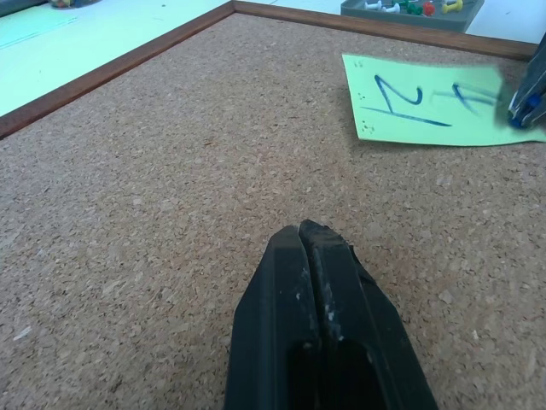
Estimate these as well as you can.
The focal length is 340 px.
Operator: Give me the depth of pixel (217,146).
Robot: Around 0.145 m
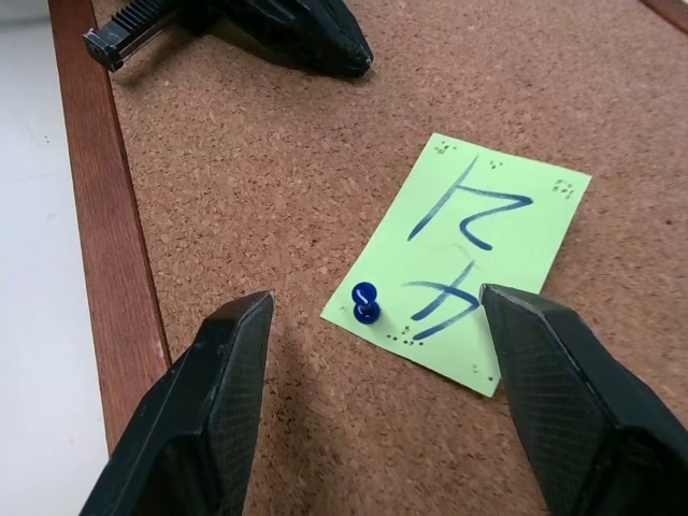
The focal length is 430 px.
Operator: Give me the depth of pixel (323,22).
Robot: Around 0.159 m
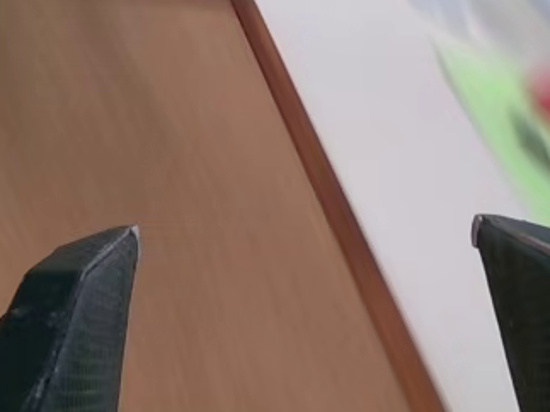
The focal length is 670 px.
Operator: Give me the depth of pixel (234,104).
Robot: Around 0.375 m
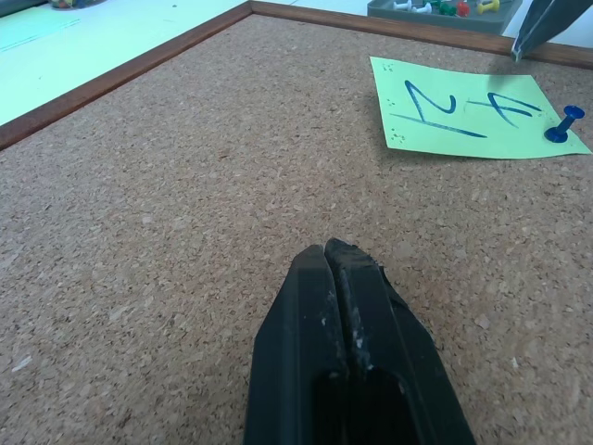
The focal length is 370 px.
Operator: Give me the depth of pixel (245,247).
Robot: Around 0.115 m
